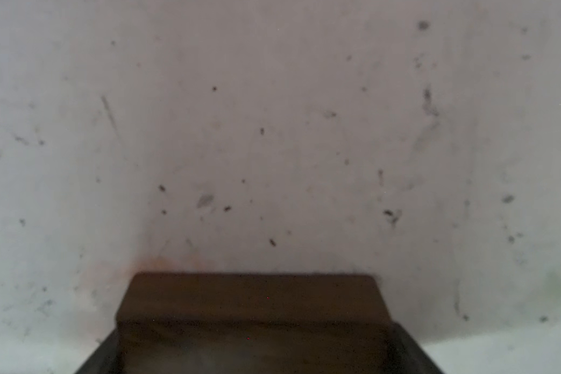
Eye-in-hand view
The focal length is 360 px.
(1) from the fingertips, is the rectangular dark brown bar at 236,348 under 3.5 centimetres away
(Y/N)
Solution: Y.
